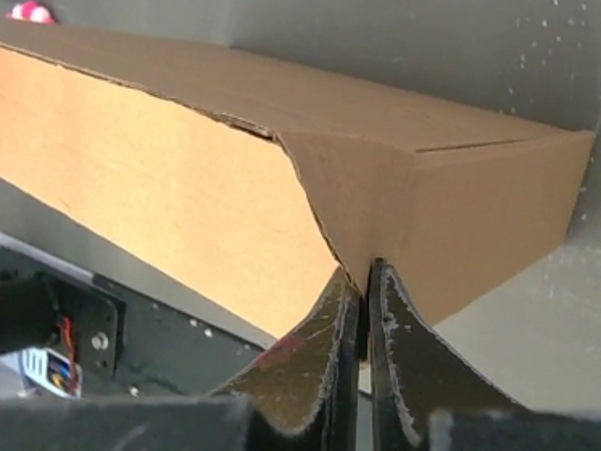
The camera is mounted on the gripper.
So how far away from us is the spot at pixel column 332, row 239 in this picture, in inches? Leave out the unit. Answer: 5.1
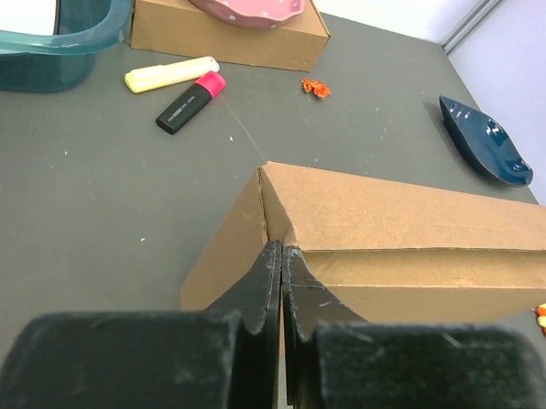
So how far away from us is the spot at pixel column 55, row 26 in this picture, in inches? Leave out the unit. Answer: 12.5
